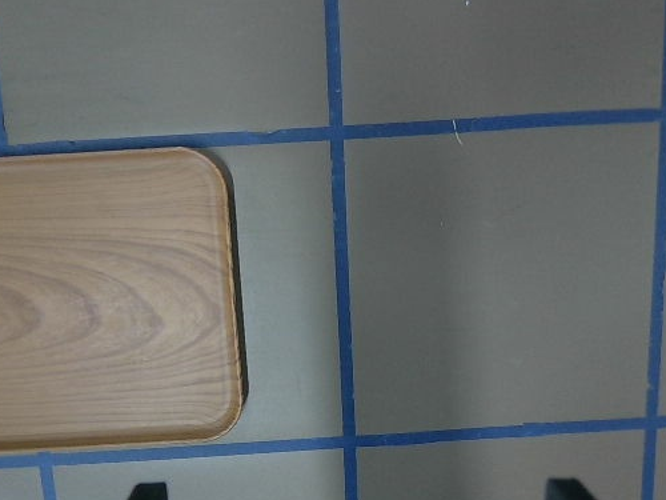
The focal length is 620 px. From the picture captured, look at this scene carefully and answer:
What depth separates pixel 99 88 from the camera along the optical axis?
17.11 inches

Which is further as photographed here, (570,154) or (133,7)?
(570,154)

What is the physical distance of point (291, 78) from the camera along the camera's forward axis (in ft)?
1.449

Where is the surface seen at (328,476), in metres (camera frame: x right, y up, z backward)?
(-0.004, -0.182, -0.489)

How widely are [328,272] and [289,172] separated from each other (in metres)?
0.080

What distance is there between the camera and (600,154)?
0.463m

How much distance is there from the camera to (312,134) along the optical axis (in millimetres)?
448

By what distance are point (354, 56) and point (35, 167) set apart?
0.243m

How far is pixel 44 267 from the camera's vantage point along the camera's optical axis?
44.8cm

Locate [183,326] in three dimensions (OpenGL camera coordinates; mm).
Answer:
(-114, -58, -461)

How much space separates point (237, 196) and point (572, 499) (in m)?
0.352

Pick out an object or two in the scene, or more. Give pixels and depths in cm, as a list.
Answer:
- tray [49, 299]: 45.2 cm

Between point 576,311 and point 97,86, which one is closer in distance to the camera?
point 97,86

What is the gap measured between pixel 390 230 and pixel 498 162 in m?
0.093

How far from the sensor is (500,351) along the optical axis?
481mm

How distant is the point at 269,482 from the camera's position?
0.486m

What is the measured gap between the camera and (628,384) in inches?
19.34
